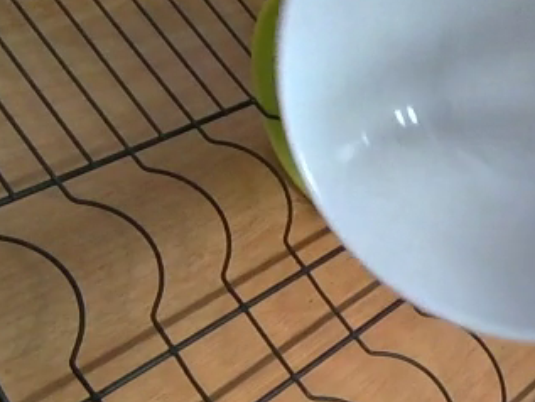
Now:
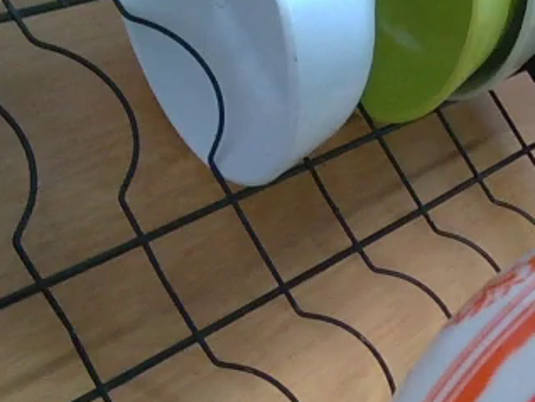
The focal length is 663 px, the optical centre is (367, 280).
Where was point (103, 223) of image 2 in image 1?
[141, 340]
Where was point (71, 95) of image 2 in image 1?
[106, 238]
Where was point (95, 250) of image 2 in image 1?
[136, 363]
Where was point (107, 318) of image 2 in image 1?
out of view
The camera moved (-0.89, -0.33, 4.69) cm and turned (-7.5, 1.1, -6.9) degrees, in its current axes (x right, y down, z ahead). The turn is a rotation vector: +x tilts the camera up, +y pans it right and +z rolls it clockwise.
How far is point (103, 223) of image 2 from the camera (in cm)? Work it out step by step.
Match in image 1: (141, 340)
Lens distortion: small
Without the rotation = (141, 340) rotated by (7.5, -1.1, 6.9) degrees = (126, 225)
Shift in x = 126 - 103 = 23 px
Pixels from centre = 126 - 367 = -241 px
Depth = (focal length * move right - pixels from centre * move ahead) / shift = (663 * (-0.89) - (-241) * 4.69) / 23 = (-590.07 - (-1130.29)) / 23 = 540.22 / 23 = 23.5 cm
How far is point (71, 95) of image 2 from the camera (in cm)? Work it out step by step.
Match in image 1: (106, 238)
Lens distortion: small
Without the rotation = (106, 238) rotated by (7.5, -1.1, 6.9) degrees = (98, 116)
Shift in x = 98 - 71 = 27 px
Pixels from centre = 98 - 367 = -269 px
Depth = (focal length * move right - pixels from centre * move ahead) / shift = (663 * (-0.89) - (-269) * 4.69) / 27 = (-590.07 - (-1261.61)) / 27 = 671.54 / 27 = 24.9 cm
